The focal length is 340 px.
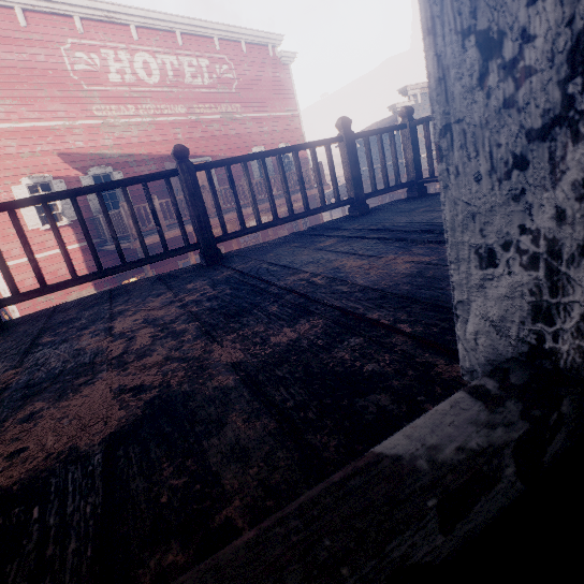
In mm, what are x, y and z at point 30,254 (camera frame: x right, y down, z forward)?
(-2101, -302, 2711)

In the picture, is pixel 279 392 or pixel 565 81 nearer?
pixel 565 81

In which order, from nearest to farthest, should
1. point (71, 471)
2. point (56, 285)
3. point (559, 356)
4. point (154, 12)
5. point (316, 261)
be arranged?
point (559, 356)
point (71, 471)
point (316, 261)
point (56, 285)
point (154, 12)

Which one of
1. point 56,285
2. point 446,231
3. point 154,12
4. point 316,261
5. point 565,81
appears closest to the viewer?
point 565,81

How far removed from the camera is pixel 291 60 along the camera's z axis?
18543 millimetres

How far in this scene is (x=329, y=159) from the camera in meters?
3.84

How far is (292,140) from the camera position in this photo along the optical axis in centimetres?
1919

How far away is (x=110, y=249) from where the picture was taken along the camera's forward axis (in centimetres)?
1136

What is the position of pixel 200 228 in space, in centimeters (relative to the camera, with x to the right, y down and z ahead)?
(-88, -62, 325)

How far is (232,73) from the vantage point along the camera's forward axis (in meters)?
16.0

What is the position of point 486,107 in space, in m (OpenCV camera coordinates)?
(0.29, -0.27, 0.50)

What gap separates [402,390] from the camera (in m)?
0.94

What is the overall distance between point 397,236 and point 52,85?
44.8 ft

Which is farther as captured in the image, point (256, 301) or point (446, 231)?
point (256, 301)

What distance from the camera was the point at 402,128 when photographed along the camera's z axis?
4184 millimetres

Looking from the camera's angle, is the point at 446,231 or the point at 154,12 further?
the point at 154,12

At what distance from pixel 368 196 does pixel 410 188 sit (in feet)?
2.55

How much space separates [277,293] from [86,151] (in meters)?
13.1

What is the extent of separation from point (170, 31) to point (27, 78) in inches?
243

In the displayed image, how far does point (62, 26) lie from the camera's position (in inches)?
432

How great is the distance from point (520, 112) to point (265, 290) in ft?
5.61

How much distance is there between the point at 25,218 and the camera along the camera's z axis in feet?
34.8

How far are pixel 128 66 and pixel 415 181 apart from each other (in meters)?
13.4
